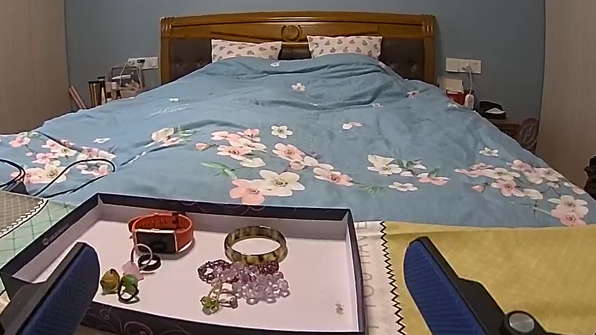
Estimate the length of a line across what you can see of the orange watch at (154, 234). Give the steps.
Real size ≈ 6.3 cm
Opposite edges: (131, 234), (193, 234)
Size in pixels = 193 - 131 = 62 px
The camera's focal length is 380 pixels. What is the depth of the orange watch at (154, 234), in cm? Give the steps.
Distance = focal length × real size / size in pixels = 380 × 6.3 / 62 = 38.6 cm
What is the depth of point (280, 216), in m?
0.40
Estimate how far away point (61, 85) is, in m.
2.77
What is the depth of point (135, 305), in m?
0.28
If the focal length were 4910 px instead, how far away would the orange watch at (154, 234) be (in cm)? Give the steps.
Distance = focal length × real size / size in pixels = 4910 × 6.3 / 62 = 498.9 cm
